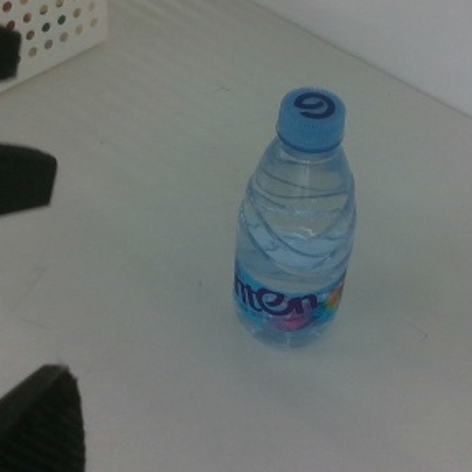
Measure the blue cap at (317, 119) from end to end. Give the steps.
Physical size ≈ 2.9 cm
Opposite edges: (279, 119), (344, 119)
Apparent size = 344 − 279 = 65 px
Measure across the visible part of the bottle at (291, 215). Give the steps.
Physical size ≈ 5.8 cm
Opposite edges: (240, 211), (353, 222)
Apparent size = √((353 − 240)² + (222 − 211)²) = 114 px
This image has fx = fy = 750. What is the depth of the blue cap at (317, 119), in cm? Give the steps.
Depth = focal length × physical size ÷ apparent size = 750 × 2.9 ÷ 65 = 33.5 cm
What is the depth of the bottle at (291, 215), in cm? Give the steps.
Depth = focal length × physical size ÷ apparent size = 750 × 5.8 ÷ 114 = 38.2 cm
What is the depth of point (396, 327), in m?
0.466
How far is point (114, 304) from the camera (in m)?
0.467
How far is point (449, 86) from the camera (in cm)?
61.0
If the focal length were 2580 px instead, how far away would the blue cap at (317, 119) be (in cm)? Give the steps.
Depth = focal length × physical size ÷ apparent size = 2580 × 2.9 ÷ 65 = 115.1 cm
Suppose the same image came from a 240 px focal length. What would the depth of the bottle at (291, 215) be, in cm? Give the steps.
Depth = focal length × physical size ÷ apparent size = 240 × 5.8 ÷ 114 = 12.2 cm
